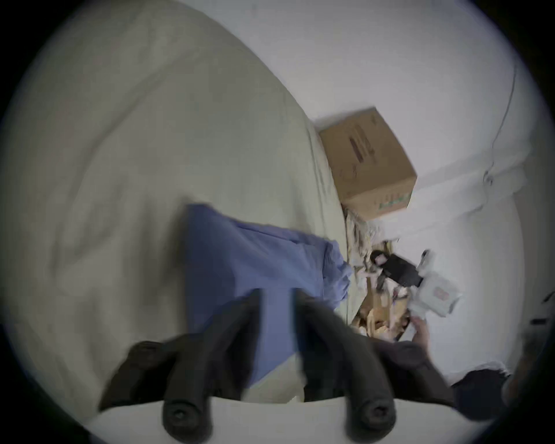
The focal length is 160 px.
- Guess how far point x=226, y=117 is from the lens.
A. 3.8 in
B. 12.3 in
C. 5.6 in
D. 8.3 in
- D
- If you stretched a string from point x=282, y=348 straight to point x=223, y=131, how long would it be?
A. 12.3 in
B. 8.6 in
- A
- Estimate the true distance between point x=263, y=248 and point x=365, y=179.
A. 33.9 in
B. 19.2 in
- A
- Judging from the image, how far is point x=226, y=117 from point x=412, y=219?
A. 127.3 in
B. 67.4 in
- A
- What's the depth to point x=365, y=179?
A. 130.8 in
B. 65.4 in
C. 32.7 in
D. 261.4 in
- C
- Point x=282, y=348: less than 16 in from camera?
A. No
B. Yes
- B
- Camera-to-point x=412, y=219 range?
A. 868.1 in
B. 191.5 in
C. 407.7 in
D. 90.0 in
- D
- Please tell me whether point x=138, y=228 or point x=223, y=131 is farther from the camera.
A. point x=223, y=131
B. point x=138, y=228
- A
